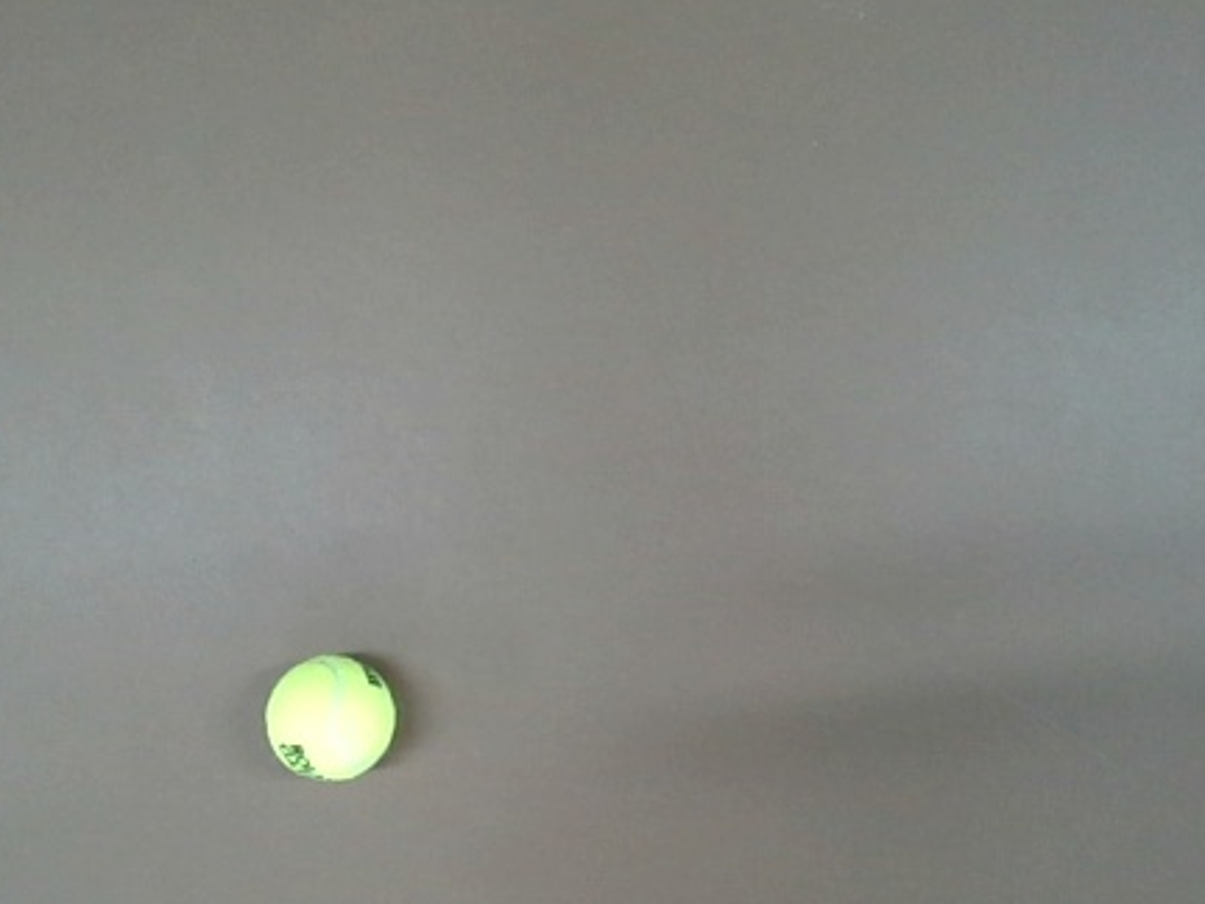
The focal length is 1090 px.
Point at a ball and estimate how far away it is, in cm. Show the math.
Pixel: (333, 712)
Opposite edges: (274, 690), (387, 746)
Apparent span = √((387 - 274)² + (746 - 690)²) = 126 px
Actual span ≈ 6.8 cm
Distance from the camera = focal length × actual span / apparent span = 1090 × 6.8 / 126 = 58.8 cm
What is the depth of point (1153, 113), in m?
0.59
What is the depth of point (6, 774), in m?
0.62
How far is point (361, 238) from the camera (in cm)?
59.6
